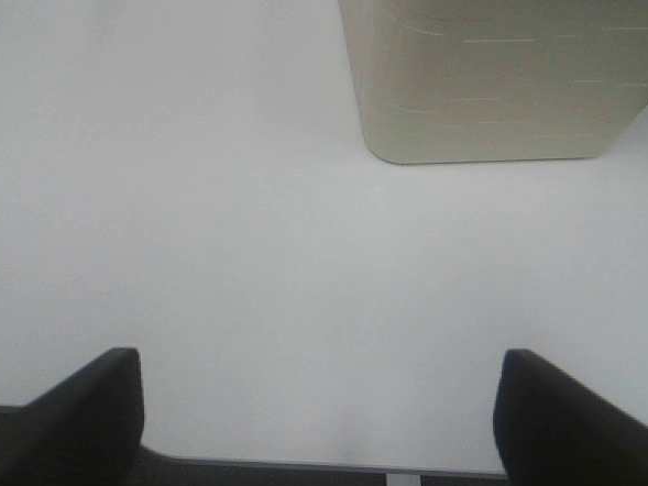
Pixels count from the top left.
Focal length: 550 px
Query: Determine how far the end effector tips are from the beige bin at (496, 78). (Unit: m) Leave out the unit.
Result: 0.31
